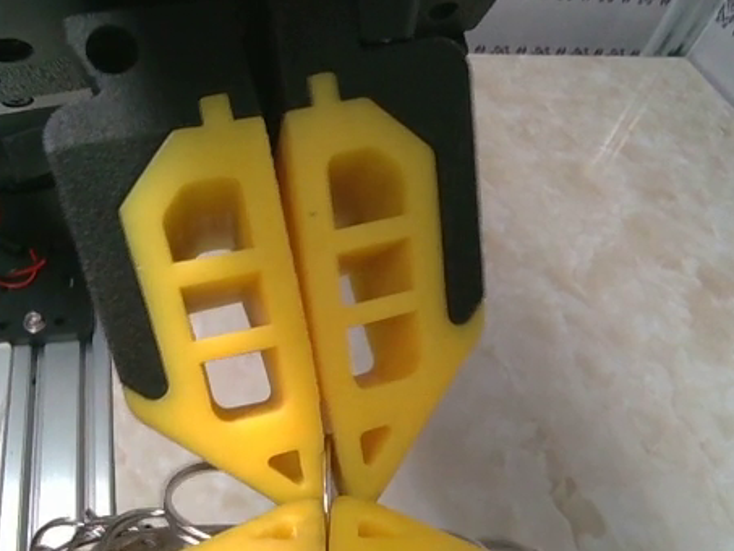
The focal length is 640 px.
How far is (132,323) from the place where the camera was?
0.264 ft

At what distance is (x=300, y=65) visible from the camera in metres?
0.080

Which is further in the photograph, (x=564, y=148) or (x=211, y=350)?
(x=564, y=148)

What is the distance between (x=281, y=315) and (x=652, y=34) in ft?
3.141

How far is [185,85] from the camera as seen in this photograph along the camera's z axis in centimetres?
7.8

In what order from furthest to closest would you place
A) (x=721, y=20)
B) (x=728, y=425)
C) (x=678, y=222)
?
(x=721, y=20) > (x=678, y=222) > (x=728, y=425)

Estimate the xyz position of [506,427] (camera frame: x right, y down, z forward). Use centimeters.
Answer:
(9.3, 10.2, 43.4)

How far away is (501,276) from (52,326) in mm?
337

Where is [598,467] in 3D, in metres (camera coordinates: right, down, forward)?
(0.153, 0.127, 0.428)

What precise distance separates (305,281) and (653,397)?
0.454 meters

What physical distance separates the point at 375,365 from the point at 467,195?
30 millimetres

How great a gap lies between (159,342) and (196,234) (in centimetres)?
1.9

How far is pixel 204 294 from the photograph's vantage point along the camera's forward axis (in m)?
0.086

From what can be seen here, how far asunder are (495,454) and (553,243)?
0.714 ft

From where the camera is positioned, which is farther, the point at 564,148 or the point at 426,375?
the point at 564,148

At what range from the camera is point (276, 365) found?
0.089 meters

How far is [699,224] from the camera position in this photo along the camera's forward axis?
0.620m

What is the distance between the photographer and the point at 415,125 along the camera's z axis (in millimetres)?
85

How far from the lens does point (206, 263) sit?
8.1 cm

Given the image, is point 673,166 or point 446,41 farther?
point 673,166

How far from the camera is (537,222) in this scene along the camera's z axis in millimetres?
575

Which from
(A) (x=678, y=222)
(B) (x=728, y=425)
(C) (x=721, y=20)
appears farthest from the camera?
(C) (x=721, y=20)

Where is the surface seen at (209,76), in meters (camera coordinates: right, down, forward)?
(-0.020, -0.025, 0.079)
